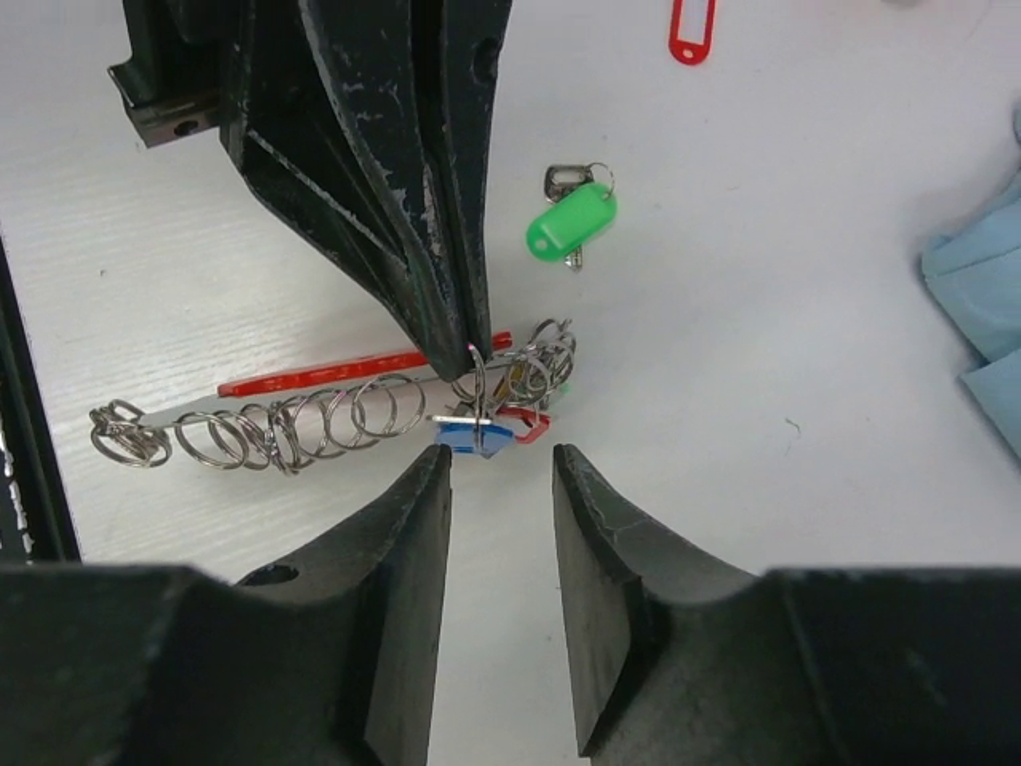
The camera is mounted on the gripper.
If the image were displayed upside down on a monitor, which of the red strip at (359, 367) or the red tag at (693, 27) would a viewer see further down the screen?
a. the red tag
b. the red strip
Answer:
a.
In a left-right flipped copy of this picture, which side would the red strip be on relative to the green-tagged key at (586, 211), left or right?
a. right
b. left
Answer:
a.
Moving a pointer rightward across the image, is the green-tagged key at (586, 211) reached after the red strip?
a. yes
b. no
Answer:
a.
